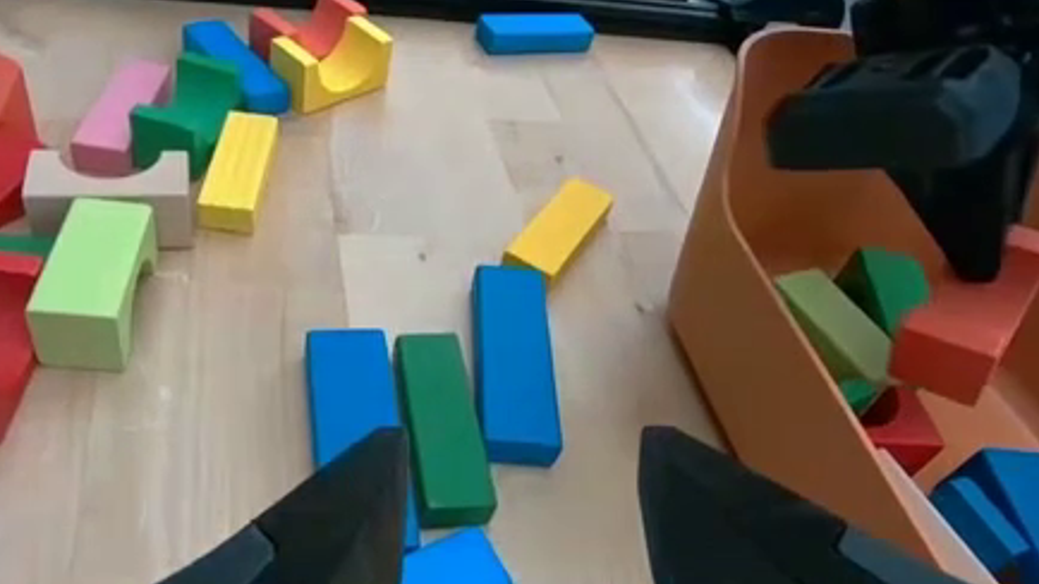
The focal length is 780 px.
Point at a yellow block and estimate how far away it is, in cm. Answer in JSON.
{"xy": [245, 147], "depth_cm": 34.7}
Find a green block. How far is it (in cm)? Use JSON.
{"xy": [453, 482], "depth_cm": 25.2}
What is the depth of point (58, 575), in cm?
22.3
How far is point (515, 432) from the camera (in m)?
0.270
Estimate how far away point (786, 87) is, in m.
0.301
